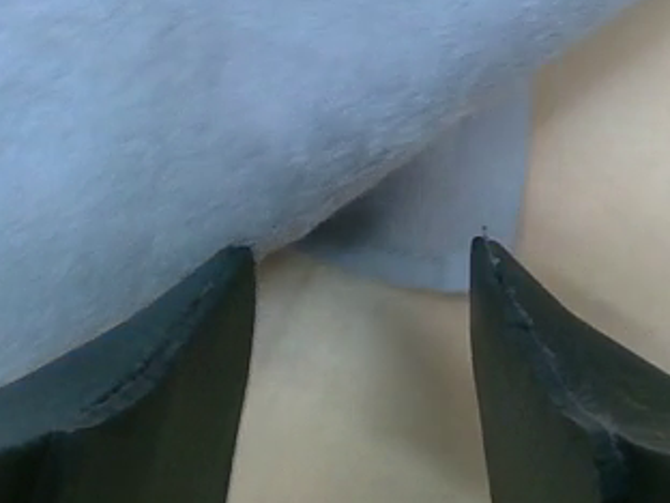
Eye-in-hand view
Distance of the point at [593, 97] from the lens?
The camera is 6.8 inches from the point at [593, 97].
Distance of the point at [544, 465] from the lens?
The camera is 3.4 inches from the point at [544, 465].
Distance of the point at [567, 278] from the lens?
The camera is 7.0 inches from the point at [567, 278].
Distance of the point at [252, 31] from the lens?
The camera is 6.6 inches from the point at [252, 31].
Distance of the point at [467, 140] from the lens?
The camera is 7.1 inches from the point at [467, 140].
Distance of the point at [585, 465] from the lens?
The camera is 2.6 inches from the point at [585, 465].
